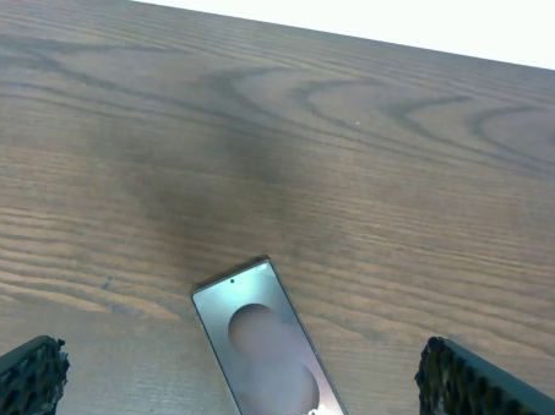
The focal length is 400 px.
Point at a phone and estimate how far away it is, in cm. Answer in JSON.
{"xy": [289, 408], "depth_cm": 31.6}
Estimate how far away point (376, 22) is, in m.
0.461
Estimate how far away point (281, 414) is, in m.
0.314
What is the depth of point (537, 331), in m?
0.371
